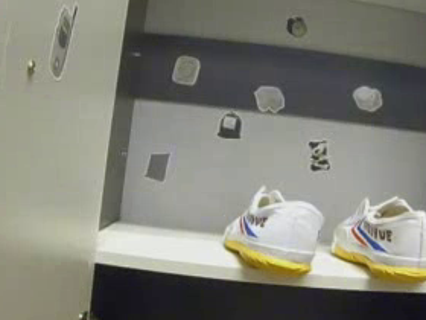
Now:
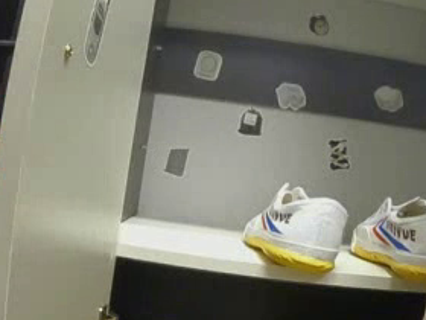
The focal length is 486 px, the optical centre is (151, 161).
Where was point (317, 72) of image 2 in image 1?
[295, 74]
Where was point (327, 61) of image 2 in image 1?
[305, 63]
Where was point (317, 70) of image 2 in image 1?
[295, 73]
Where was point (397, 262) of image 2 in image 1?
[374, 263]
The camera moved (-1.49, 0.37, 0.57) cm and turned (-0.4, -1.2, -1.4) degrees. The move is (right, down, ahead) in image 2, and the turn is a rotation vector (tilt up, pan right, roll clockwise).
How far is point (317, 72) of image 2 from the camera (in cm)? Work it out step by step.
Match in image 1: (295, 74)
Lens distortion: too large to triangulate
Estimated depth ≈ 73.0 cm
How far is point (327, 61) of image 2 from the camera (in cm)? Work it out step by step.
Match in image 1: (305, 63)
Lens distortion: too large to triangulate
Estimated depth ≈ 72.7 cm
